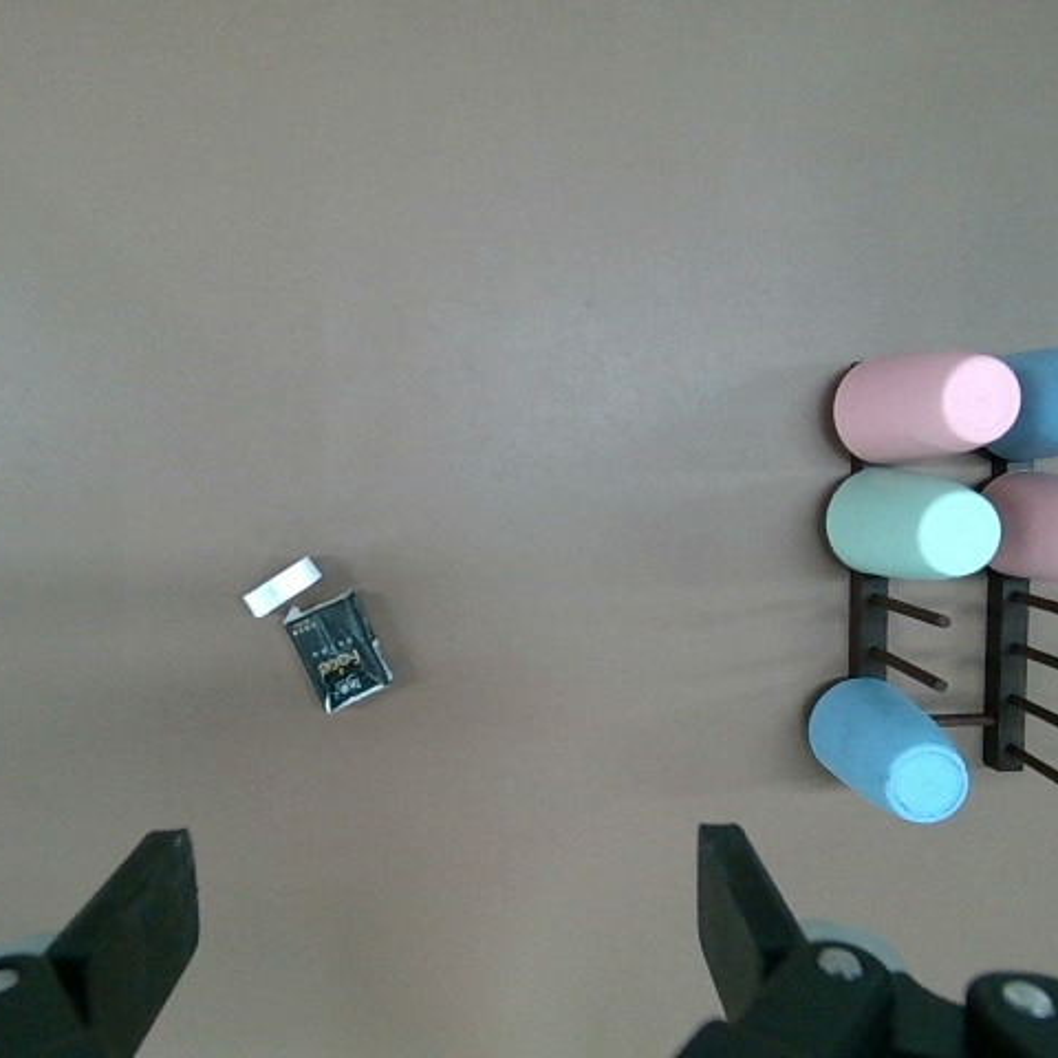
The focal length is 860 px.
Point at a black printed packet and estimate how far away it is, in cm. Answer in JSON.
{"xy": [333, 640], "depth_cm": 60.6}
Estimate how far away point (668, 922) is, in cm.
65.9
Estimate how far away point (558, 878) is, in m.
0.66
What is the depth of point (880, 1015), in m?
0.10
